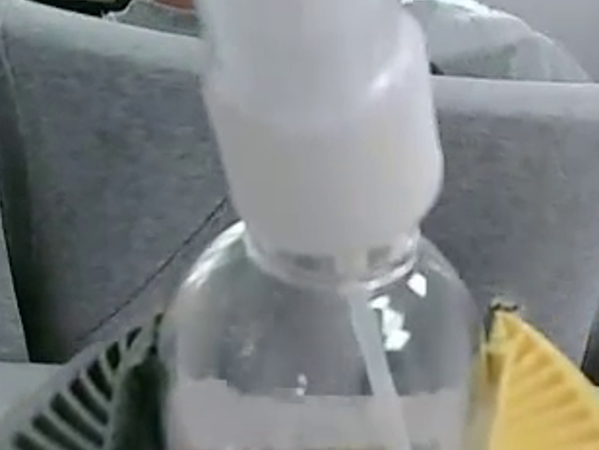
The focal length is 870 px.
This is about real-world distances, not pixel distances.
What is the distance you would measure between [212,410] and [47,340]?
1.203ft

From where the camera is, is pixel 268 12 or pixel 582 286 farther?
pixel 582 286

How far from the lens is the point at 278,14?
8.6 centimetres

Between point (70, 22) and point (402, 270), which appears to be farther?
point (70, 22)

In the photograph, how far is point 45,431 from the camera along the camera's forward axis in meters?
0.102

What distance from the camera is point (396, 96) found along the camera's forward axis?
0.312ft

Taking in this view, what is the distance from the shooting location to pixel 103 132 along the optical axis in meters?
0.400

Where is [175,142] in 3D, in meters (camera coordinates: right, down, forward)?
(-0.057, -0.038, 0.400)

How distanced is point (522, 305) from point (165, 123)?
0.220 metres

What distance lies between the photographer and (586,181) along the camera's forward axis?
455 millimetres

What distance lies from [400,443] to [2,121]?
33.5cm

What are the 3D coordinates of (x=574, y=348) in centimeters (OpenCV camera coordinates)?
(15.4, 6.9, 50.4)

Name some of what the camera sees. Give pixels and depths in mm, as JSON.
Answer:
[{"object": "spray-topped bottle", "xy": [305, 175], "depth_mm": 97}]

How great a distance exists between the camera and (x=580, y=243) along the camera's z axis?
0.472 meters

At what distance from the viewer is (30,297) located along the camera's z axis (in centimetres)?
44.9

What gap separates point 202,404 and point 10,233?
34.5 centimetres

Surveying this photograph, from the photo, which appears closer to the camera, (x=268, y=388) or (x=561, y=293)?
(x=268, y=388)

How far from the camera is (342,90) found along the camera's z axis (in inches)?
3.57
